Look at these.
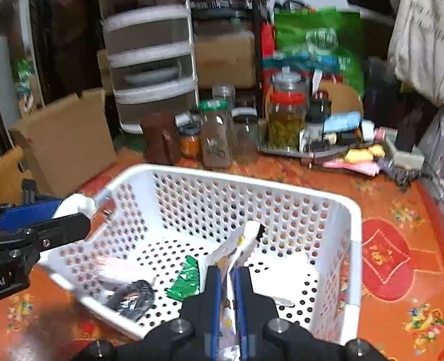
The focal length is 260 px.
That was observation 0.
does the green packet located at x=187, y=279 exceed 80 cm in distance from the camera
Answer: No
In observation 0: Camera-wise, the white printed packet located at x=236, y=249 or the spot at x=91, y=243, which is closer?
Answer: The white printed packet located at x=236, y=249
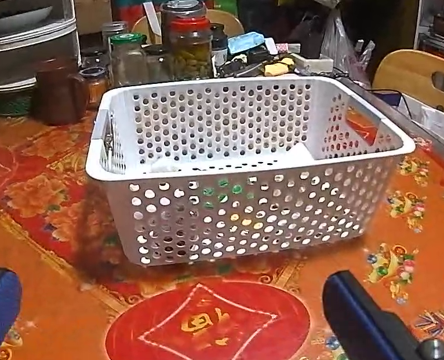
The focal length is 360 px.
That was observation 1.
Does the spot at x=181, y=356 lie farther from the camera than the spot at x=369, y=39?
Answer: No
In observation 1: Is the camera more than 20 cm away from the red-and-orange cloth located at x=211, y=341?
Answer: Yes
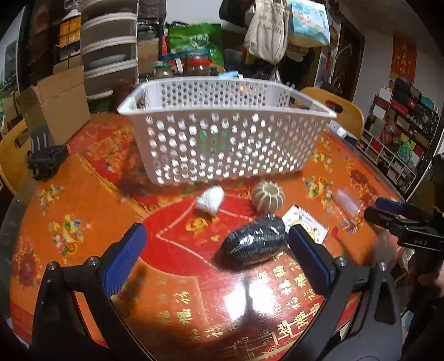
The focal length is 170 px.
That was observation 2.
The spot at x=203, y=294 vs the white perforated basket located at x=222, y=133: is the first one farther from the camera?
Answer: No
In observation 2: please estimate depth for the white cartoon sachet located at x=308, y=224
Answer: 19.5 cm
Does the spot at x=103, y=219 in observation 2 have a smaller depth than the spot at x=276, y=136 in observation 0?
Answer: Yes
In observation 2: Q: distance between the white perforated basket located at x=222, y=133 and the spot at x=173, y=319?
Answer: 20.1 cm
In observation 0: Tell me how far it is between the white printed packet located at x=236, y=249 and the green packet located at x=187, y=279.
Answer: 20.0 cm
